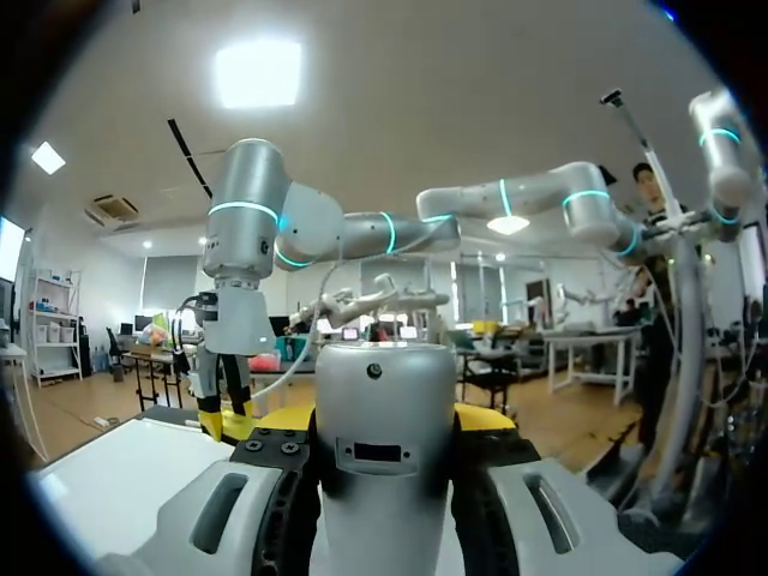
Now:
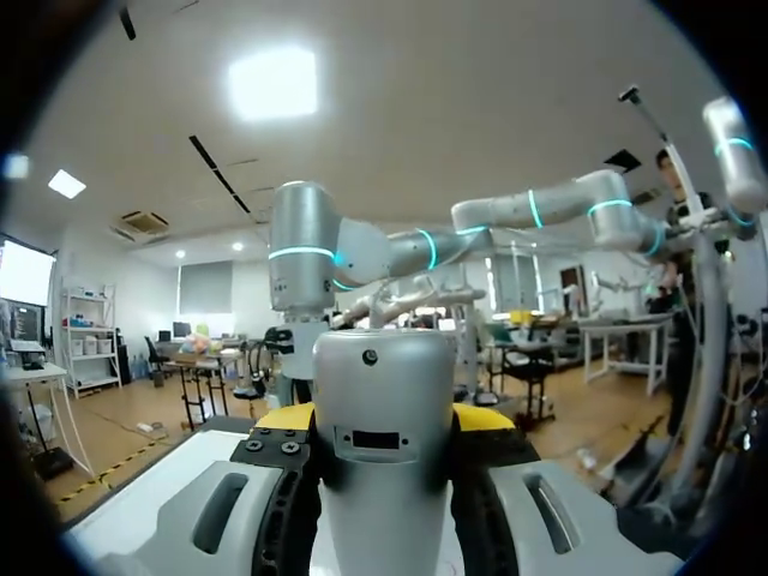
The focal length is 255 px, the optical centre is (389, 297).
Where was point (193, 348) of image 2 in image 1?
[149, 340]
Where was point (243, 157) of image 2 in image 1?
[218, 146]
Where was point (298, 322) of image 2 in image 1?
[227, 286]
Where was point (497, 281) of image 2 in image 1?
[461, 292]
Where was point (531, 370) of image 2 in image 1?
[493, 378]
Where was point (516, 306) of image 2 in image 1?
[480, 316]
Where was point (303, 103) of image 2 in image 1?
[283, 95]
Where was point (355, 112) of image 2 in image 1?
[333, 108]
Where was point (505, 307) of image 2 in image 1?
[469, 318]
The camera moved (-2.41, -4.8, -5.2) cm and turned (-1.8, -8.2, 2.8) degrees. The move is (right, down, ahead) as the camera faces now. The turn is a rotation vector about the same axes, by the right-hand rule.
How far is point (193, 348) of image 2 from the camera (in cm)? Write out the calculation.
Match in image 1: (149, 340)
Lens distortion: too large to triangulate
Estimated depth ≈ 156.4 cm
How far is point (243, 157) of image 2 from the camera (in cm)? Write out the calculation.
Match in image 1: (218, 146)
Lens distortion: too large to triangulate
Estimated depth ≈ 194.3 cm
